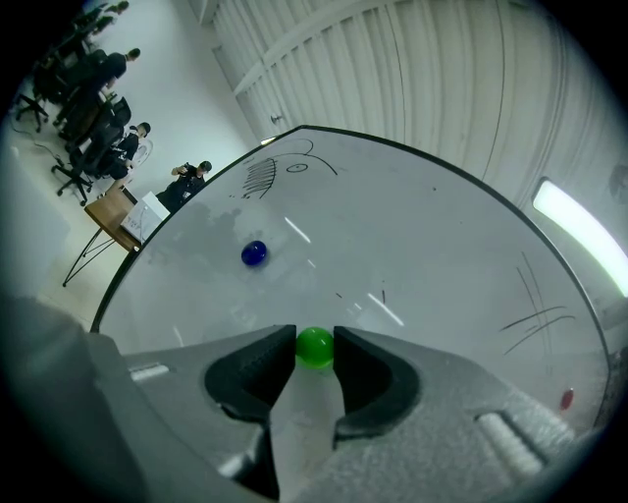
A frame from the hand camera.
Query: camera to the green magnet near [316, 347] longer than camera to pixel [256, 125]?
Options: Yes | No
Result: No
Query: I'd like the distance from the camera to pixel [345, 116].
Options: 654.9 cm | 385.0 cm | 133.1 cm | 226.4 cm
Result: 133.1 cm
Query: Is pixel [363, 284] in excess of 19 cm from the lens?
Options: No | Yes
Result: No
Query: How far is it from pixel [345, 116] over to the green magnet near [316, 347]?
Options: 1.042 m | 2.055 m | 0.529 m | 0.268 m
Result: 2.055 m
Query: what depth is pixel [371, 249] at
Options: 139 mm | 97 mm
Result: 139 mm
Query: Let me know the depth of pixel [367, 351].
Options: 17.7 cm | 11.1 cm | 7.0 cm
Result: 7.0 cm
